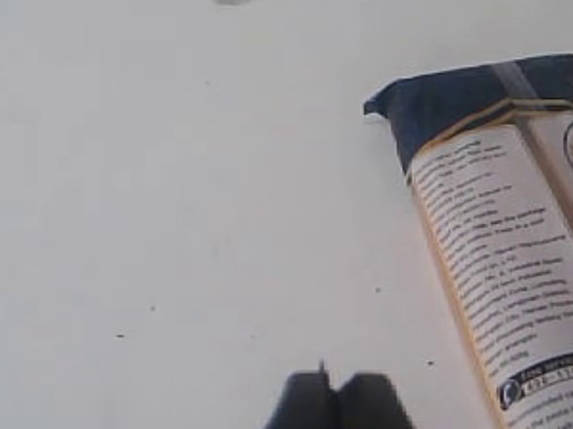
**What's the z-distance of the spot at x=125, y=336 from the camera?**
I'd estimate 329 mm.

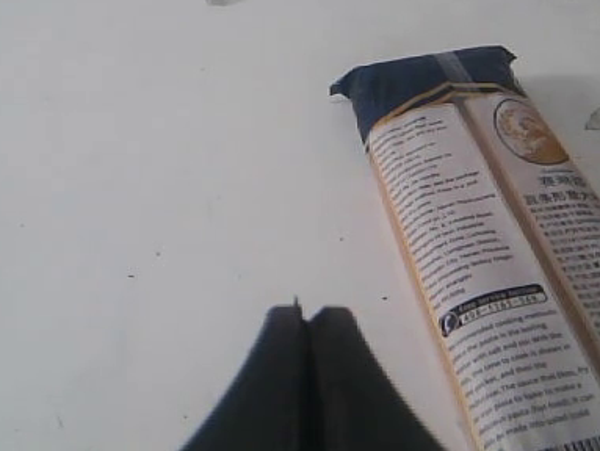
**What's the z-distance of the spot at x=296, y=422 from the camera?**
I'd estimate 87 mm.

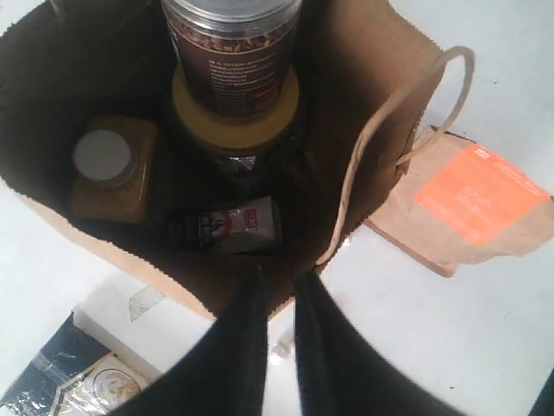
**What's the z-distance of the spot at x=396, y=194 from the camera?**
I'd estimate 363 mm.

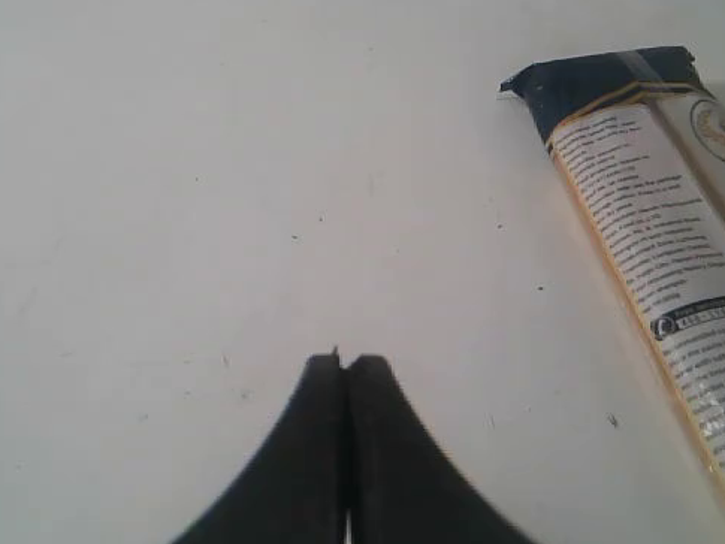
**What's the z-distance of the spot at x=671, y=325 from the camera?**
I'd estimate 261 mm.

